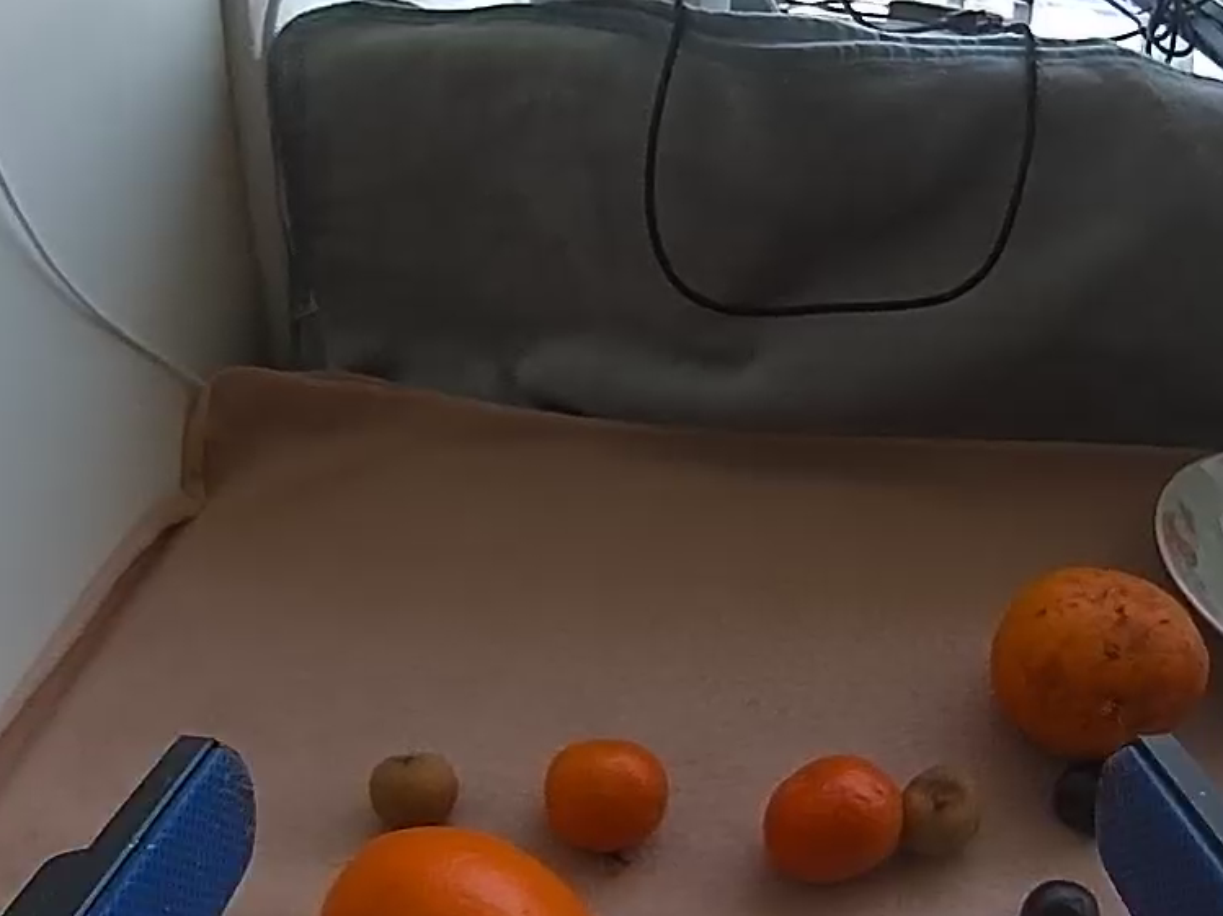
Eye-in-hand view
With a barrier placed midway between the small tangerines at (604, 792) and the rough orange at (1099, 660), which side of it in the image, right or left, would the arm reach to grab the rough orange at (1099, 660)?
right

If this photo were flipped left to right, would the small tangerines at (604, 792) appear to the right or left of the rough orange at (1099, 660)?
right

